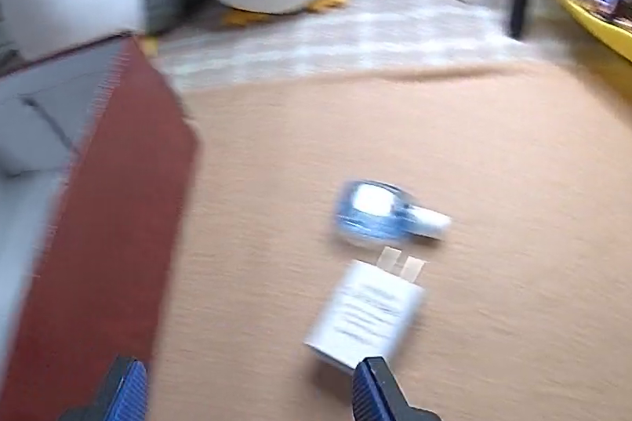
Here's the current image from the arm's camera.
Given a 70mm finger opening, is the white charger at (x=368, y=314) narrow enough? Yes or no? yes
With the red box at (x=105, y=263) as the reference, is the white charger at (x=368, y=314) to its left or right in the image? right
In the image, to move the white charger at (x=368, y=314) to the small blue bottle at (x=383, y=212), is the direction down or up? up
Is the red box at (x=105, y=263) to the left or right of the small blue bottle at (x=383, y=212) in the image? left
